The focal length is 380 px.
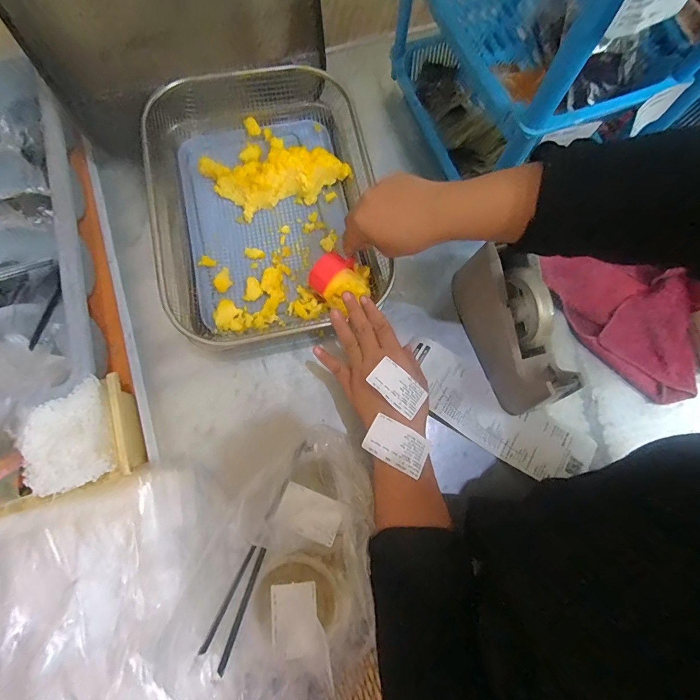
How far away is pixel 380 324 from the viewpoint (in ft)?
1.390

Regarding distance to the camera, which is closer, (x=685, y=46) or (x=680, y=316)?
(x=685, y=46)

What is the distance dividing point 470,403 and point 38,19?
81.1 cm

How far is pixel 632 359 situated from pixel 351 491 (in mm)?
409

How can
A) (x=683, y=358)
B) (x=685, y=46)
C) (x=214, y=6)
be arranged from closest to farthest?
(x=685, y=46), (x=683, y=358), (x=214, y=6)

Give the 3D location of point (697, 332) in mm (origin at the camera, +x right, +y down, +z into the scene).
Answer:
(450, -23, 496)

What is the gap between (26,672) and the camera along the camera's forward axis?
37.7 centimetres

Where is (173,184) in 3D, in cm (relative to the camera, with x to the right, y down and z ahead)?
(-24.3, -22.8, 52.7)

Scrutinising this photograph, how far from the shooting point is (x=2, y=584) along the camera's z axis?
15.91 inches

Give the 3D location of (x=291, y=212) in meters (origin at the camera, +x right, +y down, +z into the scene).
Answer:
(-0.083, -0.196, 0.546)

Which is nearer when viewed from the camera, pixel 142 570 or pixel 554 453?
pixel 142 570

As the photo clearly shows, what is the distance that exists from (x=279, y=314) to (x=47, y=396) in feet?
0.866

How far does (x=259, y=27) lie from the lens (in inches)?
25.71

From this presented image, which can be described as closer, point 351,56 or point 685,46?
point 685,46

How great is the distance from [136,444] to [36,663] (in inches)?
8.61

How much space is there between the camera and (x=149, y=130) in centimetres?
50.7

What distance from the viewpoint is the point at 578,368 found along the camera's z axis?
0.506m

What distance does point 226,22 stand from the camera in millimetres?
634

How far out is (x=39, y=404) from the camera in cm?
40.4

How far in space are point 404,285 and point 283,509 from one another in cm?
32.8

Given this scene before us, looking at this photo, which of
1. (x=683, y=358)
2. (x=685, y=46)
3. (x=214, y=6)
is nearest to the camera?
(x=685, y=46)

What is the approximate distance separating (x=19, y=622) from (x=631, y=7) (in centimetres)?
74.6

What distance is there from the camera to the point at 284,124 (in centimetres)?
57.2
